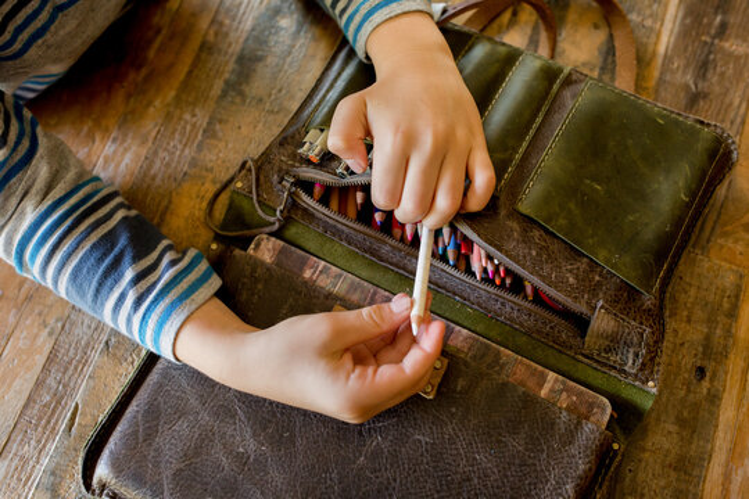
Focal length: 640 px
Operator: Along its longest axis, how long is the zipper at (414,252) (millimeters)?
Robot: 190
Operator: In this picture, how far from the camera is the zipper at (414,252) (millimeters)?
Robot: 364
